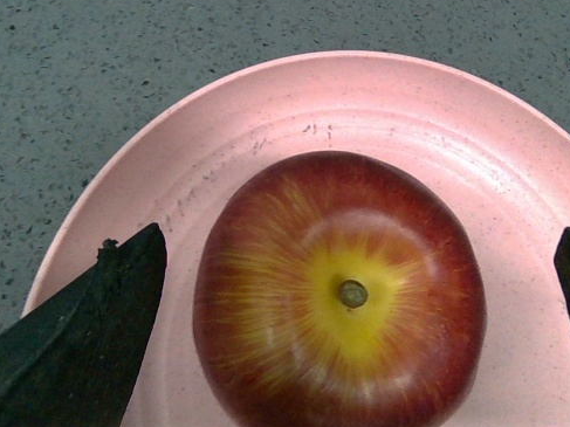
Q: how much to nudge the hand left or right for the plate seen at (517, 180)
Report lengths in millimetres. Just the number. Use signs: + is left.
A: -74
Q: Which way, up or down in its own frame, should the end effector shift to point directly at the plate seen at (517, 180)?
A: down
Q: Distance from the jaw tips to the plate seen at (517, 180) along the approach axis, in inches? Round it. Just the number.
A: 3
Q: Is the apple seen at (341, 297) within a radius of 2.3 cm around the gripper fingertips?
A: yes
